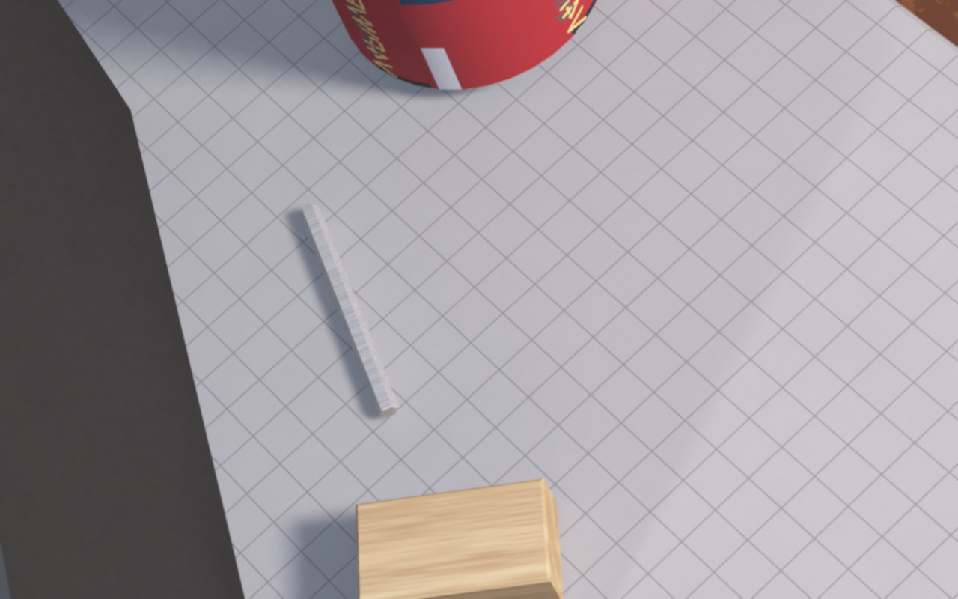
### Distance from camera to the surface at x=253, y=344: does it exceed 200 centimeters? (Y/N)
N

### Estimate the camera's range to the surface at x=121, y=207. Answer in a sentence.
I'd estimate 60.3 centimeters.

### What's the length of the vector from the surface at x=253, y=344 to the surface at x=144, y=495? Tell me briefly.
Estimated: 10.0 centimeters.

### camera to the surface at x=177, y=302 distance pls
Tell me briefly.
Somewhere near 62.8 centimeters.

### Depth to the surface at x=438, y=76, please. Tell me briefly.
Roughly 62.7 centimeters.

